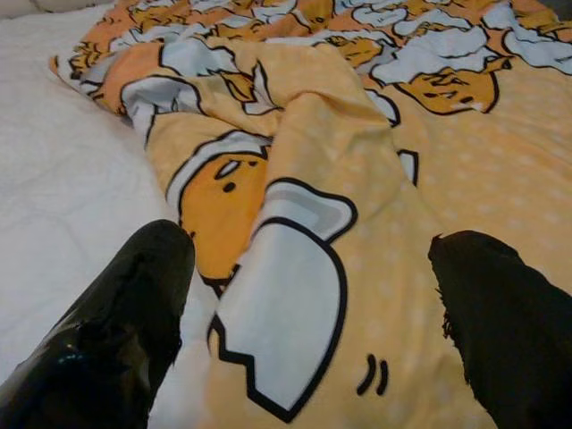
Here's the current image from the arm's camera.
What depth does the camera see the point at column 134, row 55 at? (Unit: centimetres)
Around 47.3 cm
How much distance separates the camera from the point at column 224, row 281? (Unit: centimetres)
Around 26.4 cm
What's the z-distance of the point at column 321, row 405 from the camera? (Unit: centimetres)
Around 19.7 cm
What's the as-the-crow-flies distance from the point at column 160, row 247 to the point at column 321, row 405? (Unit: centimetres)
Around 15.6 cm
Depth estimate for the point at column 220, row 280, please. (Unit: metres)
Around 0.266 m
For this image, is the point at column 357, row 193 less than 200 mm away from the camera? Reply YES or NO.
NO
